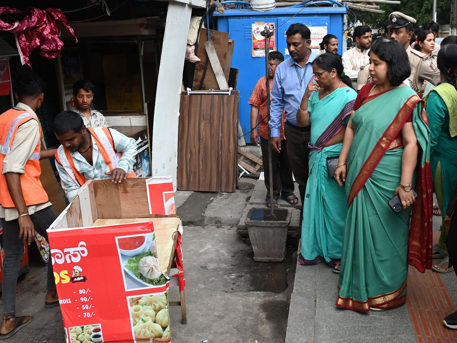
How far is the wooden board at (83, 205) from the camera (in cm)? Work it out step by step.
Opposite edges: (87, 182), (87, 226)
True size ≈ 27.8 cm
Apparent size = 226 - 182 = 44 px
Focal length ≈ 480 px
Distance from the camera = focal length * true size / apparent size = 480 * 27.8 / 44 = 303.3 cm
